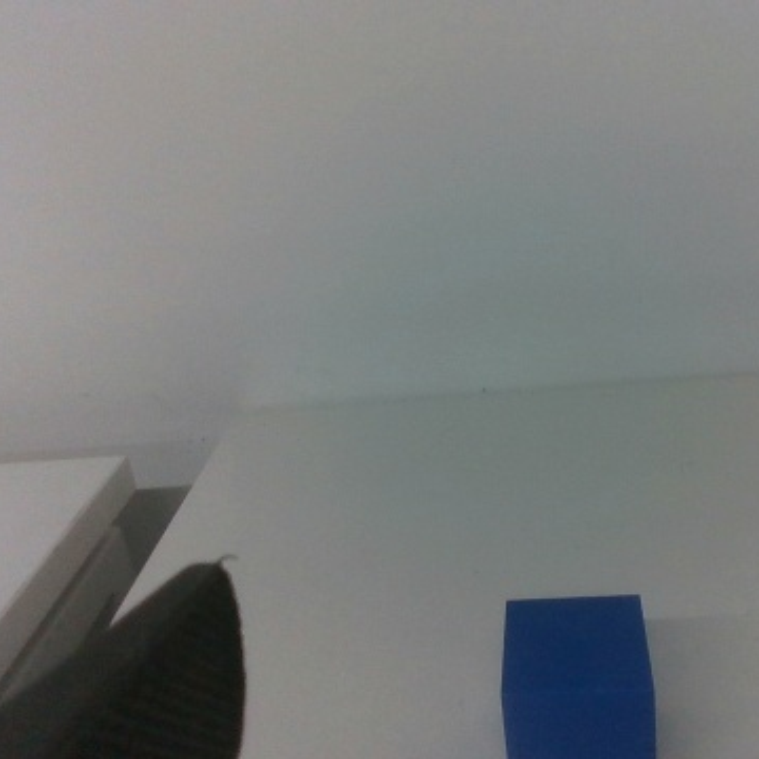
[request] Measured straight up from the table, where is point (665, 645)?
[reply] Its height is 0.000 metres.
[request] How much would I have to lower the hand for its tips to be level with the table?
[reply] The drop is 0.194 metres.
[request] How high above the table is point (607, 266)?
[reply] It's 0.083 metres up.
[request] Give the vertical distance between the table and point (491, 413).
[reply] It's 0.000 metres up.
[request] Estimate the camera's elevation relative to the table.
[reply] It's 0.269 metres up.
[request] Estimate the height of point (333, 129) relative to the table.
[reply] It's 0.182 metres up.
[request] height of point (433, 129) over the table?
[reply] Its height is 0.177 metres.
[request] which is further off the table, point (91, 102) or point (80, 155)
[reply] It's point (91, 102).
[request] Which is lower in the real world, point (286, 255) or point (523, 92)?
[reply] It's point (286, 255).
